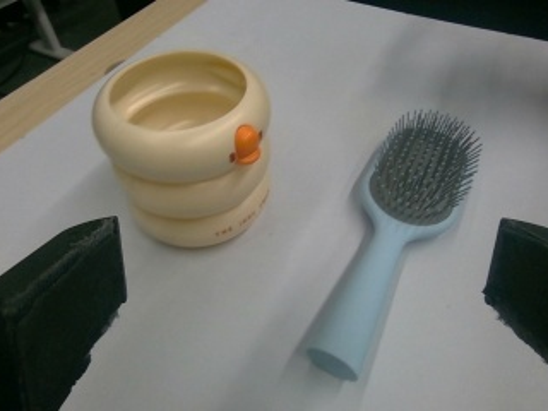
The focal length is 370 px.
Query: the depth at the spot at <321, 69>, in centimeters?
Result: 40.5
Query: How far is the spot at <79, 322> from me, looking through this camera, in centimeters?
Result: 6.8
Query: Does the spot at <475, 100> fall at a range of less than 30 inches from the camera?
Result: yes
